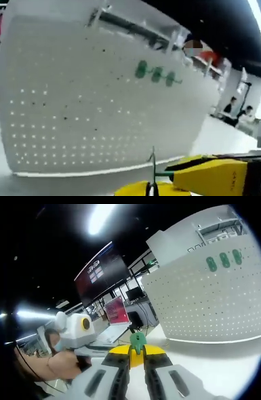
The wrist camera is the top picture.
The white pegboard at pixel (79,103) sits 300 millimeters from the camera.
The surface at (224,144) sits 887 millimeters from the camera.
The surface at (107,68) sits 303 millimeters from the camera.
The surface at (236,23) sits 2226 millimeters from the camera.
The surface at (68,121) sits 299 millimeters from the camera.
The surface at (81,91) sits 294 millimeters from the camera.
